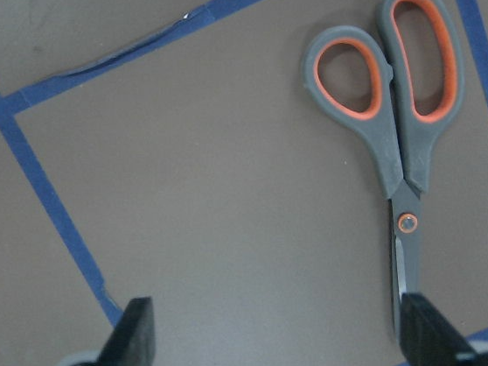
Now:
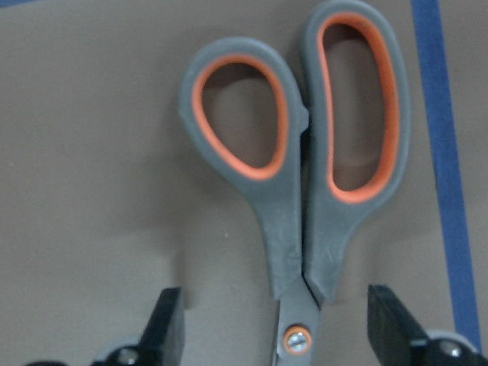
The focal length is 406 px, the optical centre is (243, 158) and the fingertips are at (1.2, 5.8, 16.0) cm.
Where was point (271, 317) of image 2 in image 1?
[386, 212]
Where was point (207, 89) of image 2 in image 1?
[319, 66]
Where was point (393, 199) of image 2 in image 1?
[459, 113]
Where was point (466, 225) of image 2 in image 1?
out of view
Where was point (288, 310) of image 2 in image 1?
[398, 204]
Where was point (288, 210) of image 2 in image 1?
[388, 135]
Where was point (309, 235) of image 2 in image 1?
[404, 150]
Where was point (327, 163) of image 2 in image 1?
[410, 98]
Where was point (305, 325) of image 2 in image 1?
[411, 211]
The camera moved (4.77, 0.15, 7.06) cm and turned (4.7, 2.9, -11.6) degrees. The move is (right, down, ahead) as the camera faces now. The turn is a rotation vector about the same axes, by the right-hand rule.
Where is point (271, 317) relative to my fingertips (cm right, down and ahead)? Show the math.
In image 1: (386, 212)
Lens distortion: small
Without the rotation = (386, 212) rotated by (-4.7, -2.9, 11.6) degrees = (349, 271)
Shift in x = 349 - 271 = 78 px
Pixels from centre = 349 - 243 = 106 px
Depth = (focal length * move right - pixels from centre * move ahead) / shift = (406 * 4.77 - 106 * 7.06) / 78 = (1936.62 - 748.36) / 78 = 1188.26 / 78 = 15.2 cm
Right of the camera = (x - centre x) * depth / focal length = (271 - 243) * 15.2 / 406 = 1.0 cm
Down from the camera = (y - centre y) * depth / focal length = (317 - 158) * 15.2 / 406 = 6.0 cm
From the fingertips = (right, down, depth) - fingertips = (1.0, 6.0, 15.2) - (1.2, 5.8, 16.0) = (-0.2, 0.2, -0.8) cm
Between the fingers? yes
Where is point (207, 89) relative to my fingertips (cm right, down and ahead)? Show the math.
In image 1: (319, 66)
Lens distortion: small
Without the rotation = (319, 66) rotated by (-4.7, -2.9, 11.6) degrees = (310, 116)
Shift in x = 310 - 207 = 103 px
Pixels from centre = 310 - 243 = 67 px
Depth = (focal length * move right - pixels from centre * move ahead) / shift = (406 * 4.77 - 67 * 7.06) / 103 = (1936.62 - 473.02) / 103 = 1463.6 / 103 = 14.2 cm
Right of the camera = (x - centre x) * depth / focal length = (207 - 243) * 14.2 / 406 = -1.3 cm
Down from the camera = (y - centre y) * depth / focal length = (89 - 158) * 14.2 / 406 = -2.4 cm
From the fingertips = (right, down, depth) - fingertips = (-1.3, -2.4, 14.2) - (1.2, 5.8, 16.0) = (-2.5, -8.2, -1.8) cm
Between the fingers? no
